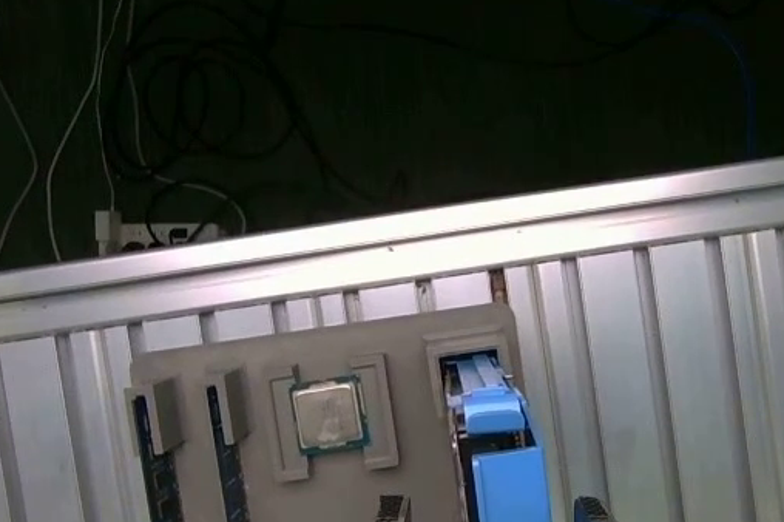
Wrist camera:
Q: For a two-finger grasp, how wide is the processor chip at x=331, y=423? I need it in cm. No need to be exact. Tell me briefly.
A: Approximately 3 cm.
